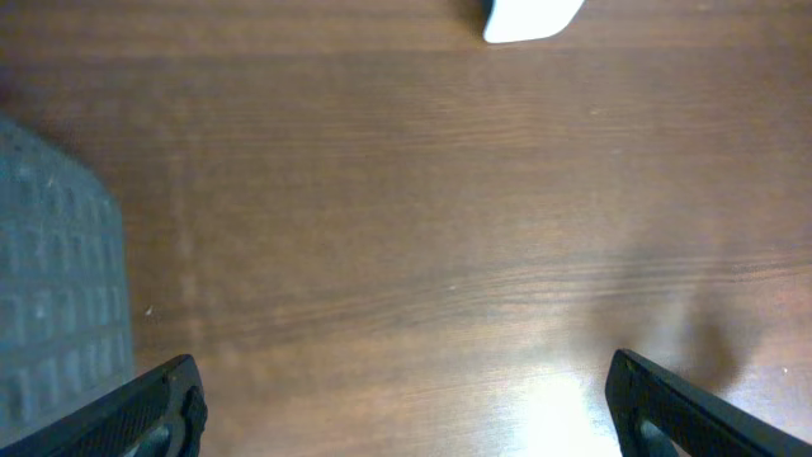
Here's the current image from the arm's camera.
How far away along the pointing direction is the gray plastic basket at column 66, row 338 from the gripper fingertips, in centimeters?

12.3 cm

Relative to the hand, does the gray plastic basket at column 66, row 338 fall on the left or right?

left

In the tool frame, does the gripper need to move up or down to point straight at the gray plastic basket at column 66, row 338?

down

